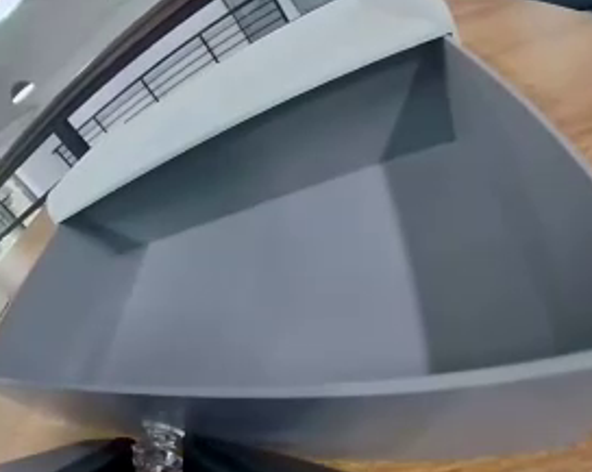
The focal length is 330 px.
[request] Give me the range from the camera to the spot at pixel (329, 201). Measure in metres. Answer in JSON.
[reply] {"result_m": 0.191}
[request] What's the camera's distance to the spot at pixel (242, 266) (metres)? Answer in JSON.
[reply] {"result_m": 0.184}
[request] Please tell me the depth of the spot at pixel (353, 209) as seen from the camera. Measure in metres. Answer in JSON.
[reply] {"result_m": 0.182}
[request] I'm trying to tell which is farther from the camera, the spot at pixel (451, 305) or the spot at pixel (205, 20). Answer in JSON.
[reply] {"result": "spot at pixel (205, 20)"}
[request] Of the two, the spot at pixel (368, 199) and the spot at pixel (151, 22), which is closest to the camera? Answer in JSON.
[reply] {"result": "spot at pixel (368, 199)"}
